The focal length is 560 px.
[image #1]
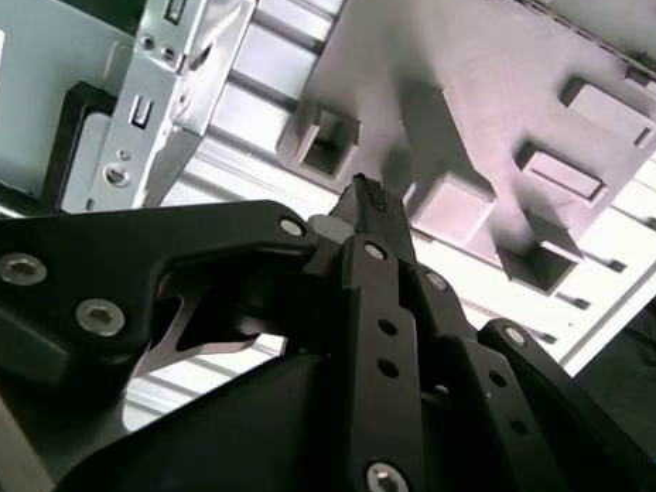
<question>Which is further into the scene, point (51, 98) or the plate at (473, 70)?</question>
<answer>the plate at (473, 70)</answer>
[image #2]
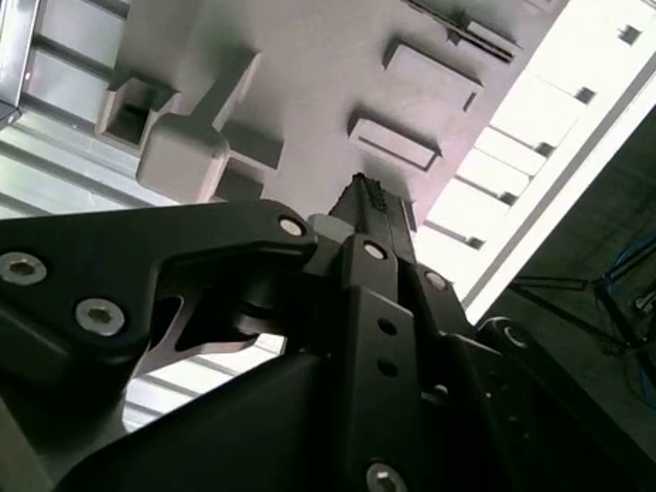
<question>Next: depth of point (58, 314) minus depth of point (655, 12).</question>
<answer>roughly -9.5 inches</answer>
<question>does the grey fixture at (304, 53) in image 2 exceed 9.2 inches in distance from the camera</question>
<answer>yes</answer>
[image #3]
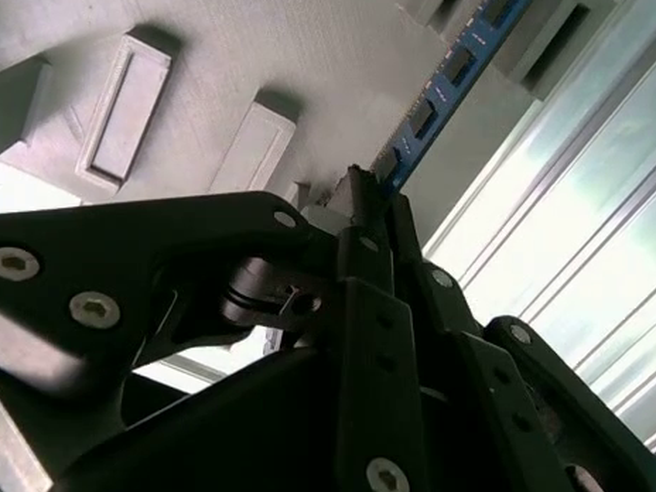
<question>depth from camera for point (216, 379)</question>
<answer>roughly 11.3 inches</answer>
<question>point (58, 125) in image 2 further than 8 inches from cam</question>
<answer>yes</answer>
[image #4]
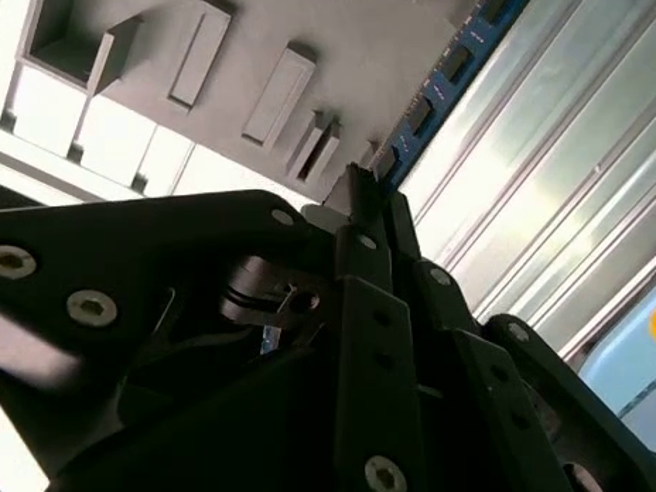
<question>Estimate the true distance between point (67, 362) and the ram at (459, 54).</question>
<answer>roughly 5.1 inches</answer>
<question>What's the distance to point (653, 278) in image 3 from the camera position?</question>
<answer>roughly 9.9 inches</answer>
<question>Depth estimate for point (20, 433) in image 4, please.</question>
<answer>roughly 2.6 inches</answer>
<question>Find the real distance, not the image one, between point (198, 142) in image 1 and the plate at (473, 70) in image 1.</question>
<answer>roughly 6.9 inches</answer>
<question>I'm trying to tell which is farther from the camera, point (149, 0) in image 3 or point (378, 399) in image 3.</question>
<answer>point (149, 0) in image 3</answer>
